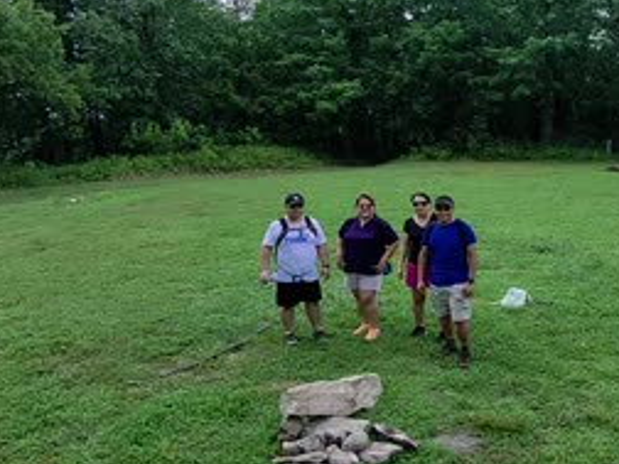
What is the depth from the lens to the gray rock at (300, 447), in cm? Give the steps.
Edge pixels: (280, 449), (325, 441)
Real span across the line of sight ≈ 30.3 cm
Apparent span = √((325 − 280)² + (449 − 441)²) = 46 px
Focal length ≈ 800 px
Depth = focal length × real span / apparent span = 800 × 30.3 / 46 = 527.0 cm
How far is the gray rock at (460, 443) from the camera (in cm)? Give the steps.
Edge pixels: (433, 443), (482, 443)
Real span across the line of sight ≈ 34.6 cm
Apparent span = 482 − 433 = 49 px
Depth = focal length × real span / apparent span = 800 × 34.6 / 49 = 564.9 cm
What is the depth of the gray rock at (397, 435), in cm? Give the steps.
Edge pixels: (370, 428), (419, 445)
Real span across the line of sight ≈ 35.5 cm
Apparent span = √((419 − 370)² + (445 − 428)²) = 52 px
Depth = focal length × real span / apparent span = 800 × 35.5 / 52 = 546.2 cm
